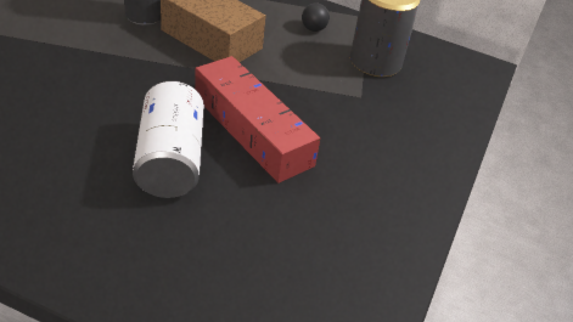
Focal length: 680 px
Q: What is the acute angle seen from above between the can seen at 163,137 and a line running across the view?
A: About 87 degrees.
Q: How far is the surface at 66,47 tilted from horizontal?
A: About 1 degree.
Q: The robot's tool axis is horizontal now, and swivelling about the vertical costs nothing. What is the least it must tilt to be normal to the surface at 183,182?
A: About 0 degrees.
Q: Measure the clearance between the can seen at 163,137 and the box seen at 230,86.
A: About 22 millimeters.
